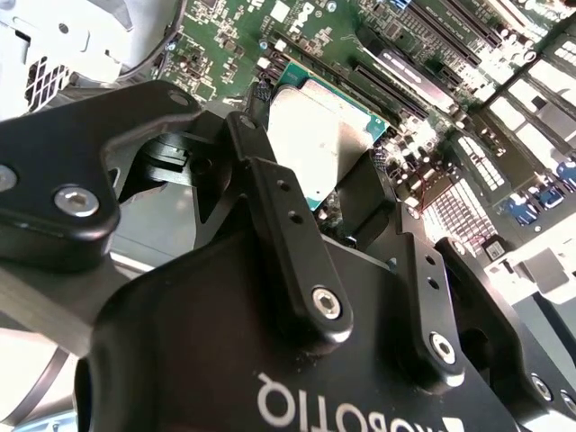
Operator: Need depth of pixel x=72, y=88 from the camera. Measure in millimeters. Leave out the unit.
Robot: 336
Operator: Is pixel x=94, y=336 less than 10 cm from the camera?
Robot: Yes
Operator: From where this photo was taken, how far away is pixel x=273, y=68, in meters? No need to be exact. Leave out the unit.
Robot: 0.31
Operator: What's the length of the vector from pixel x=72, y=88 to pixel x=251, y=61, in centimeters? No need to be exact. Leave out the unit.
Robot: 17
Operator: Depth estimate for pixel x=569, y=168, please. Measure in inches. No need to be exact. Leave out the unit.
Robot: 10
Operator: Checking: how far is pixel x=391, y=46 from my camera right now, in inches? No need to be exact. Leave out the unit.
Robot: 10
